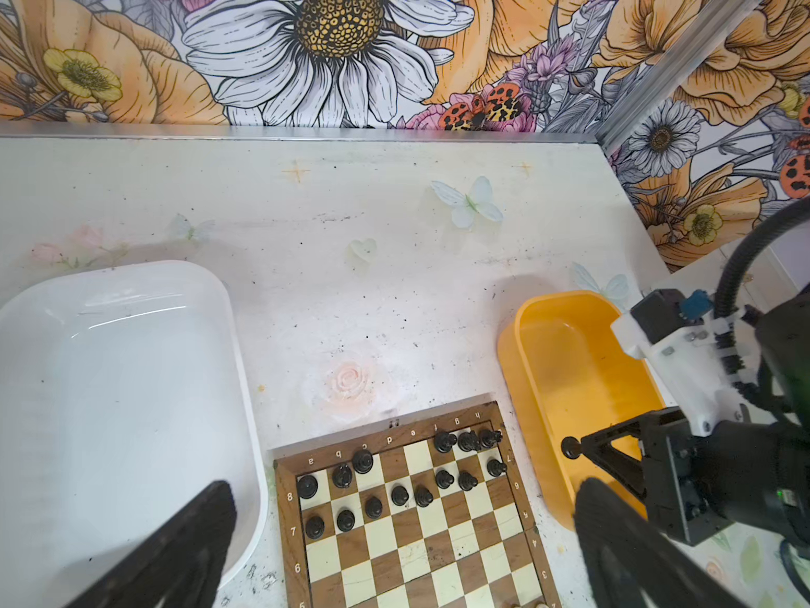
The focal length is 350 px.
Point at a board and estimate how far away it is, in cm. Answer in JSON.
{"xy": [449, 562], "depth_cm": 32.2}
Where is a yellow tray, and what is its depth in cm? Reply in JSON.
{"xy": [578, 385], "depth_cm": 45.2}
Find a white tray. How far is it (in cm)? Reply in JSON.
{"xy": [115, 416], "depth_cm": 30.8}
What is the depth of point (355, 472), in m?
0.331
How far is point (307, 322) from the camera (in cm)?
39.2
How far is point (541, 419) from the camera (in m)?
0.354
